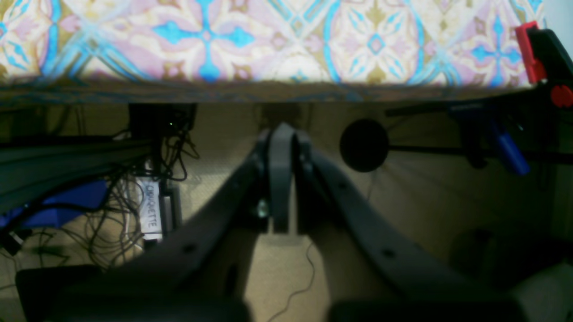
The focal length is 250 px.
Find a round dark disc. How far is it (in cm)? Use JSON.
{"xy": [364, 145], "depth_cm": 103.1}
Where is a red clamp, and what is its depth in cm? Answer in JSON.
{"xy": [530, 50], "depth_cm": 22.6}
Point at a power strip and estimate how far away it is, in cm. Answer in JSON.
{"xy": [149, 210], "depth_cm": 80.0}
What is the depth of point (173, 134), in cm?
83.8
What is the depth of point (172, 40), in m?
0.152
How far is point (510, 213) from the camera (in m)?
1.341
